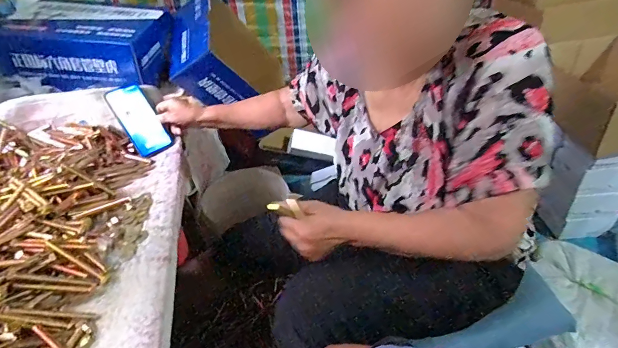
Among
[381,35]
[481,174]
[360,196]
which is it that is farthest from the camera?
[360,196]

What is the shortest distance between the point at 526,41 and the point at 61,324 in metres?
0.686

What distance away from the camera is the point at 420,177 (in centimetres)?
58.6

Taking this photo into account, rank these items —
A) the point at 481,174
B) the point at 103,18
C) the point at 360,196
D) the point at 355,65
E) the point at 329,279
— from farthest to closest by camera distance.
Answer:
1. the point at 103,18
2. the point at 329,279
3. the point at 360,196
4. the point at 355,65
5. the point at 481,174

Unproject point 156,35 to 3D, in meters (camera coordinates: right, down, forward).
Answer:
(-0.458, -0.415, 1.118)

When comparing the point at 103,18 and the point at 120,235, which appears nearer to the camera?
the point at 120,235

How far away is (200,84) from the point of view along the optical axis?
3.612 feet

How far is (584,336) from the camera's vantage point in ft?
2.889

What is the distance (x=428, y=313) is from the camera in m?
0.790

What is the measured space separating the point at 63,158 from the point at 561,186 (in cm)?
131.7

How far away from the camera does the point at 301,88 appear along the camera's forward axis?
30.02 inches

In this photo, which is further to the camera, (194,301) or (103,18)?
(103,18)

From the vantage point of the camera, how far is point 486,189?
482 mm

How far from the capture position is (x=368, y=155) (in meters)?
0.659

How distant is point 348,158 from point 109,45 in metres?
0.736

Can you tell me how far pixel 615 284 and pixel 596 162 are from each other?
34.4cm

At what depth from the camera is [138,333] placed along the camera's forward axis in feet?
1.570

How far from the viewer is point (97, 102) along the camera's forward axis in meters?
0.796

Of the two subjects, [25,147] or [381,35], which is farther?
[25,147]

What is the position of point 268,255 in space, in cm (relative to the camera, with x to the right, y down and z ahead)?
(-10.6, 21.5, 98.1)

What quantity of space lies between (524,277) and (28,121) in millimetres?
1027

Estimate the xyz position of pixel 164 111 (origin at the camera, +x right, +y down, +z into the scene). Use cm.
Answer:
(-32.3, -14.0, 83.3)

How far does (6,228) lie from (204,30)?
741 millimetres
